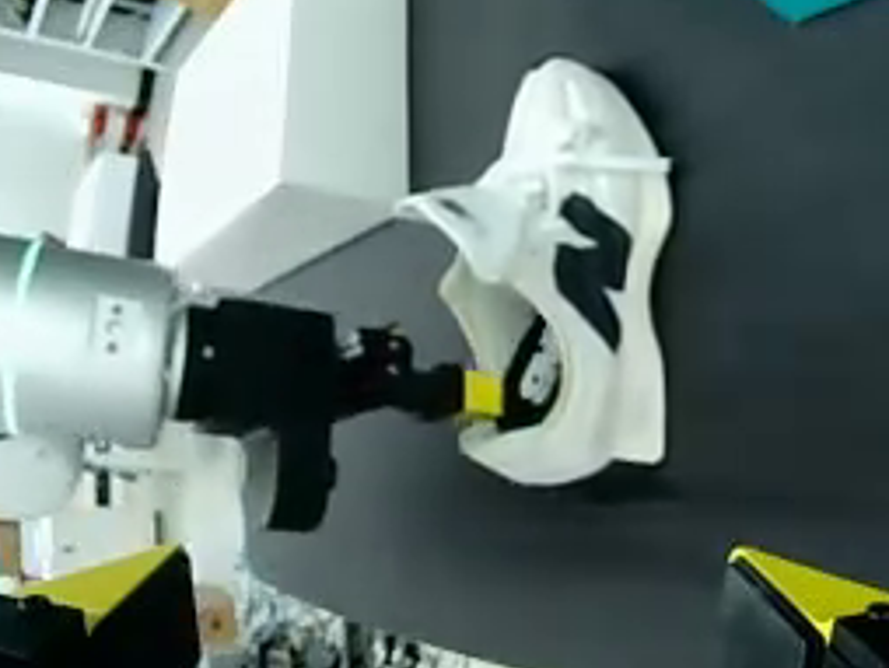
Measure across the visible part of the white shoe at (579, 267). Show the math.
Actual span ≈ 14.0 cm
Opposite edges: (446, 303), (659, 246)
Apparent span = sqrt((659 - 446)^2 + (303 - 246)^2) = 220 px
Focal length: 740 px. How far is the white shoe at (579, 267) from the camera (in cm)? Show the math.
Depth = focal length * actual span / apparent span = 740 * 14.0 / 220 = 47.1 cm
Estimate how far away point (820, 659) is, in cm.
7.5
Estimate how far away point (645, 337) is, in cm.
46.0
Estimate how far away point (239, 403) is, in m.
0.347
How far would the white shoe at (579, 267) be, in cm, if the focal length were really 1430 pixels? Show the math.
Depth = focal length * actual span / apparent span = 1430 * 14.0 / 220 = 91.0 cm
